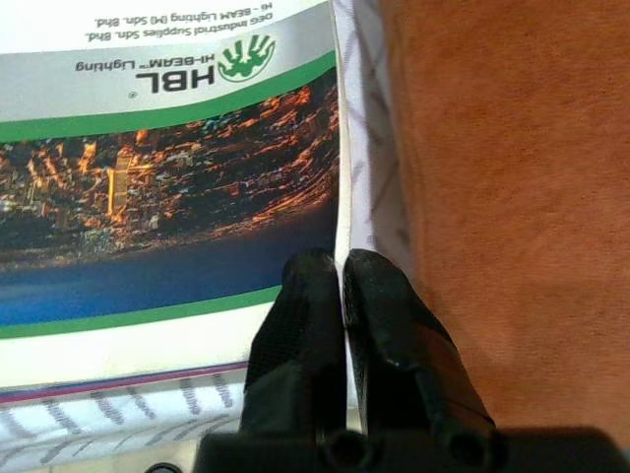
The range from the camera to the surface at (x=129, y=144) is 16.5 centimetres.
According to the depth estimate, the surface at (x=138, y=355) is 14.6 centimetres from the camera.
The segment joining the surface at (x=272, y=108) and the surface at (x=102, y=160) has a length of 7.3 centimetres.
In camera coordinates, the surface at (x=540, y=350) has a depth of 13.5 centimetres.
